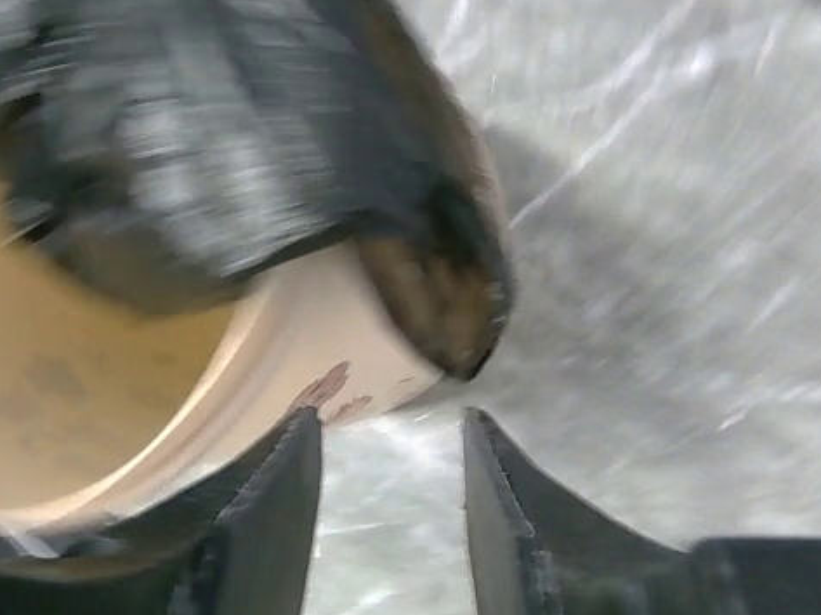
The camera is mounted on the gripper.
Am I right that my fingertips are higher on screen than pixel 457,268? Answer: no
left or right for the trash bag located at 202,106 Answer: left
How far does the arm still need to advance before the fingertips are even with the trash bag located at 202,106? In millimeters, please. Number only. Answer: 49
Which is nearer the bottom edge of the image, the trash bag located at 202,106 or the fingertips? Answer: the fingertips
